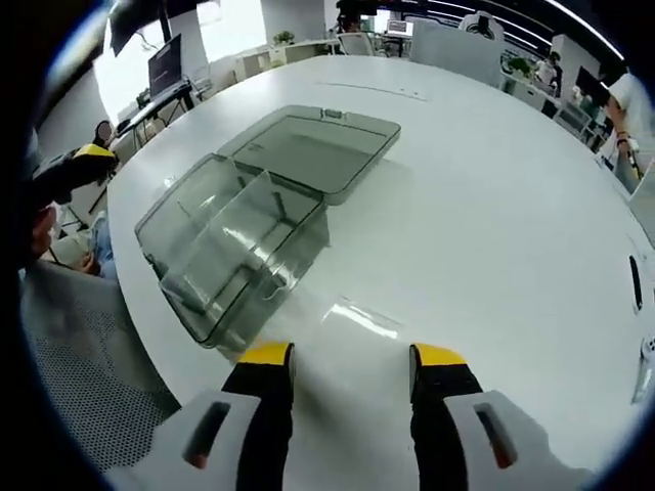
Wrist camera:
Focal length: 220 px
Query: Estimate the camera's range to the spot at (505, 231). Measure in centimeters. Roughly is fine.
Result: 17
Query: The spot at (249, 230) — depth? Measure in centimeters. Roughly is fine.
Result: 15
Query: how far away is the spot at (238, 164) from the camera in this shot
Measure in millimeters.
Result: 166
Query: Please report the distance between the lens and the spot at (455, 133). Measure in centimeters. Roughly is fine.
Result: 27
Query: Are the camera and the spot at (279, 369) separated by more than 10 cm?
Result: No
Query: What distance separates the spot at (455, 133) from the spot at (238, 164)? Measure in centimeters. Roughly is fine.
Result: 30
